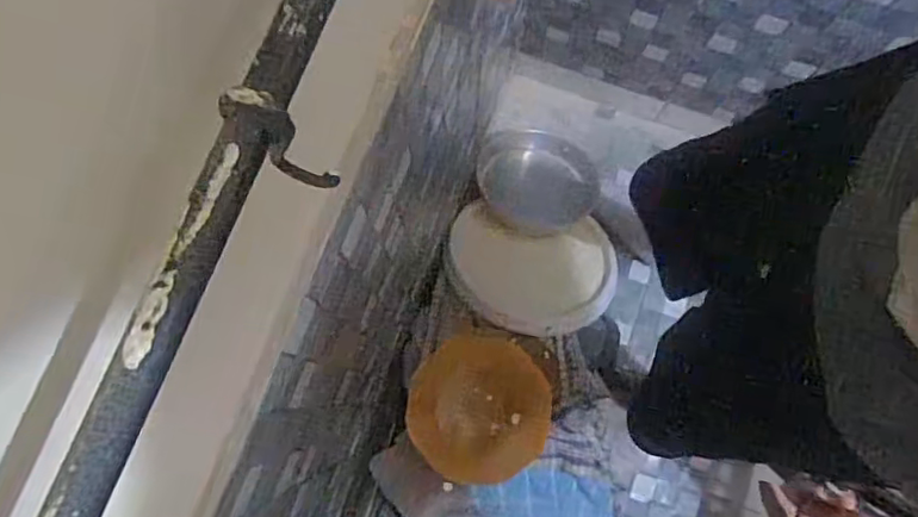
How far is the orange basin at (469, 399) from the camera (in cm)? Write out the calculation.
Edges: (478, 333), (478, 485)
Physical span: about 24.7 cm
Span in pixels = 485 - 333 = 152 px
Focal length: about 690 px
Depth = focal length * physical span / span in pixels = 690 * 24.7 / 152 = 112.1 cm
